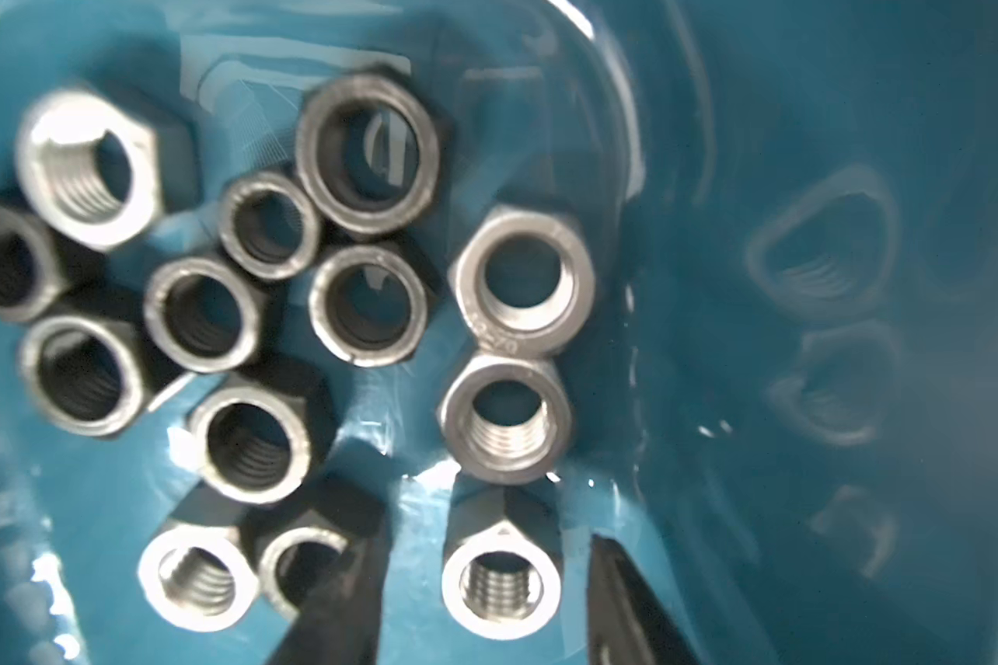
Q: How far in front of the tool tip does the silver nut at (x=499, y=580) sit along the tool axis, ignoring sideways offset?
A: 7 mm
